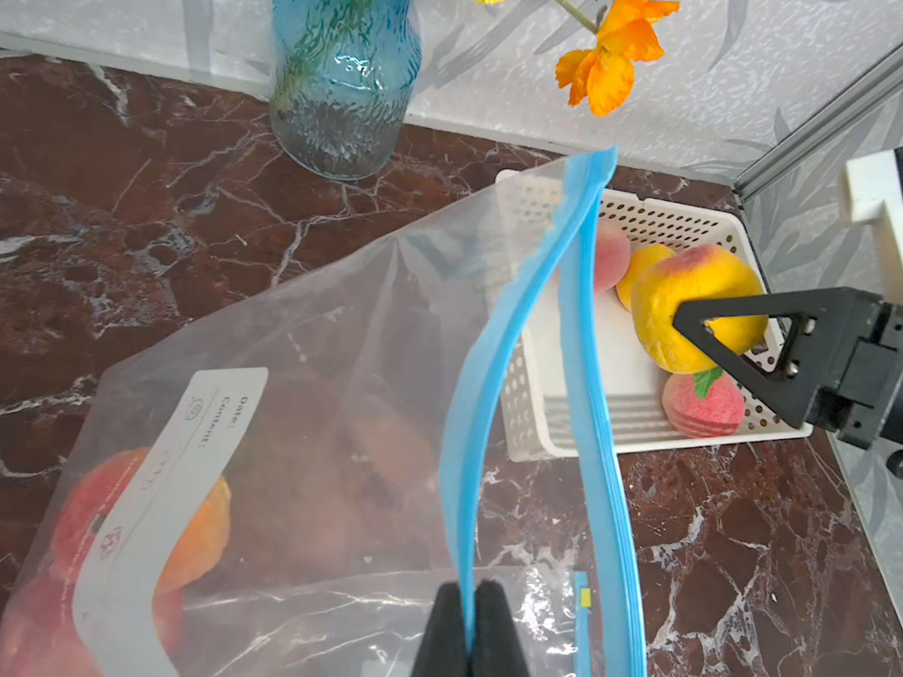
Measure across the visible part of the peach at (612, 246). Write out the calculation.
Actual size ~ 6.5 cm
Edges: (611, 286), (613, 222)
Size in the image = sqrt((613 - 611)**2 + (286 - 222)**2) = 64 px
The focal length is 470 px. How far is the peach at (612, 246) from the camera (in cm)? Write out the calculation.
Distance = focal length * actual size / size in the image = 470 * 6.5 / 64 = 47.7 cm
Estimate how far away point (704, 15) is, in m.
0.530
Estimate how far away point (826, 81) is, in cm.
65.0
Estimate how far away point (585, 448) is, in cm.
11.3
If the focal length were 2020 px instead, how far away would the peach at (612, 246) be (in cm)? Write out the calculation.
Distance = focal length * actual size / size in the image = 2020 * 6.5 / 64 = 205.2 cm
